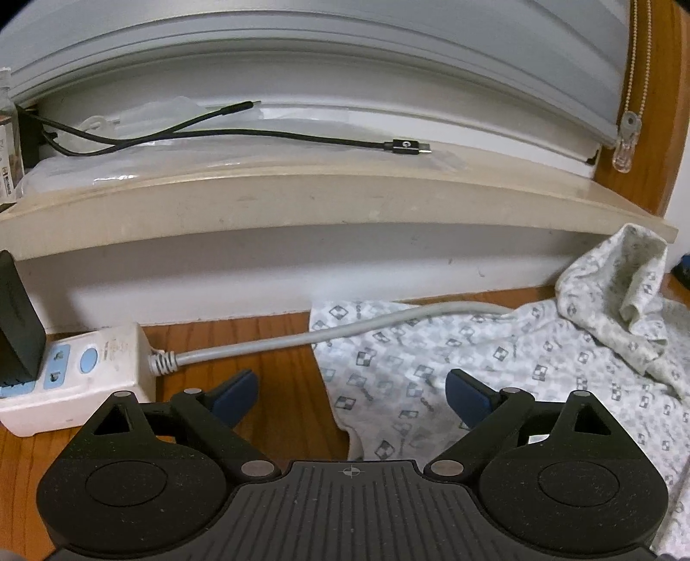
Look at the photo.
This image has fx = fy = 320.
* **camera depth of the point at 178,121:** 17 cm
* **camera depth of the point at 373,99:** 24 cm
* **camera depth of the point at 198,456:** 6 cm
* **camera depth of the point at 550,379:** 18 cm
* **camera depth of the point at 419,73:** 23 cm
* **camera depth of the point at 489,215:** 18 cm
